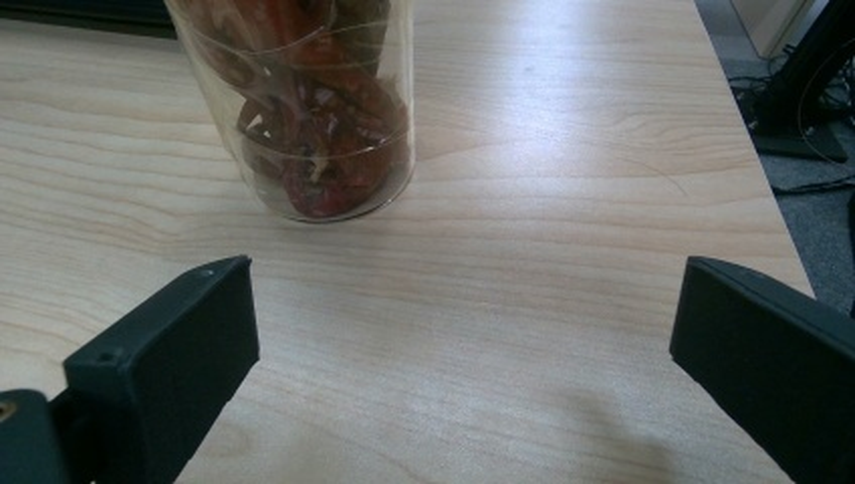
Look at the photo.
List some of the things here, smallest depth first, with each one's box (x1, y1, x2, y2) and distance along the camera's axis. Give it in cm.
1. clear plastic jar: [165, 0, 413, 222], 11.9 cm
2. black cable: [772, 175, 855, 198], 106.5 cm
3. black monitor stand: [734, 0, 855, 161], 111.7 cm

